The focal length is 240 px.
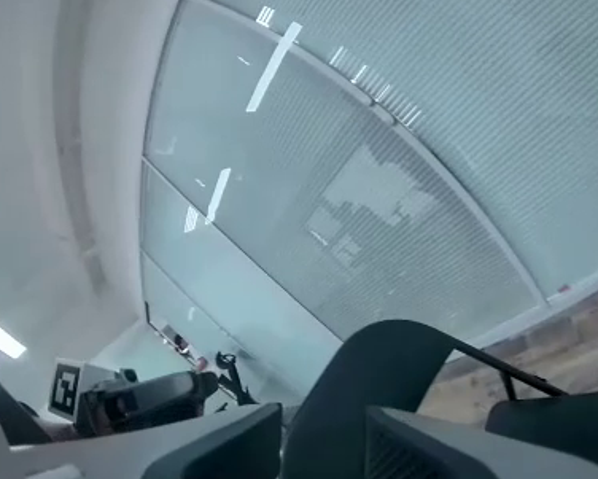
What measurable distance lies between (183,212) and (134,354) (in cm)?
270.3

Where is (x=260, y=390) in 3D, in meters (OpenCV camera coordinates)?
(-0.583, 2.012, 2.846)

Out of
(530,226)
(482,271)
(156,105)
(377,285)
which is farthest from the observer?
(156,105)

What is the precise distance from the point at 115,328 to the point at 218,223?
2.983 meters

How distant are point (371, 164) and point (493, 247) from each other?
677mm

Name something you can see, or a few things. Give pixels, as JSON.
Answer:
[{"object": "backrest", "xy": [372, 379]}]

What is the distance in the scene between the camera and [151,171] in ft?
5.899

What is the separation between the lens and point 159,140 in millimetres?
1613

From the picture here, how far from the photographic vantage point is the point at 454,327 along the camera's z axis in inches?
45.05

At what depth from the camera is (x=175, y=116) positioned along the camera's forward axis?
57.35 inches

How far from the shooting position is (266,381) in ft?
8.485

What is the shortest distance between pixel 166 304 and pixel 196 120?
235.9 centimetres

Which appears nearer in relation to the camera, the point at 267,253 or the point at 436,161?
the point at 436,161

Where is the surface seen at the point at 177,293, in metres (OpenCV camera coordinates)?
(-1.364, 0.554, 2.526)

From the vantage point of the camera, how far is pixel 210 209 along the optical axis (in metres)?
1.661

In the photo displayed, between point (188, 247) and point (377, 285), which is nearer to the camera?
point (377, 285)

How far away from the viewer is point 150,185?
74.26 inches

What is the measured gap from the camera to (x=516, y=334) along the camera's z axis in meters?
0.889
